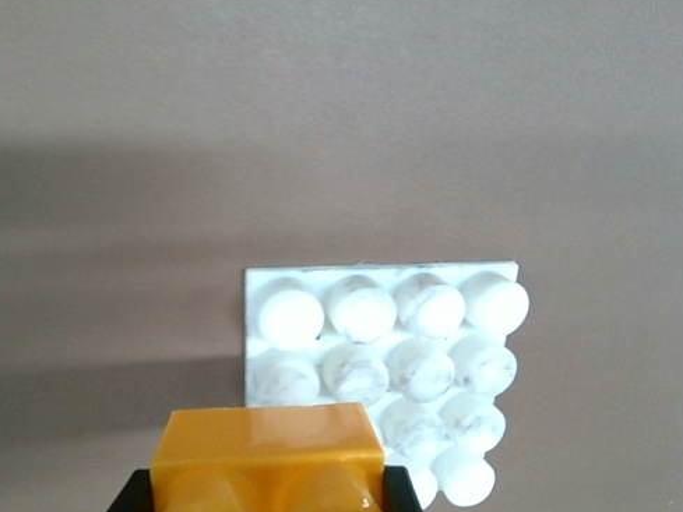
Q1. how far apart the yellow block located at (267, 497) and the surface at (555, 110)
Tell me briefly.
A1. ~205mm

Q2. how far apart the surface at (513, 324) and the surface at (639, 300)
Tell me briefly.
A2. ~94mm

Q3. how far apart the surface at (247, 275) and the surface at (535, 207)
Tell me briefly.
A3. ~138mm

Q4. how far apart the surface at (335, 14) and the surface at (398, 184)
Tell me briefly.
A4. ~72mm

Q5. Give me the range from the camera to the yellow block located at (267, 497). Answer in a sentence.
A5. The camera is 136mm from the yellow block located at (267, 497).

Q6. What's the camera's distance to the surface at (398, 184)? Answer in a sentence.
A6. Its depth is about 238mm.

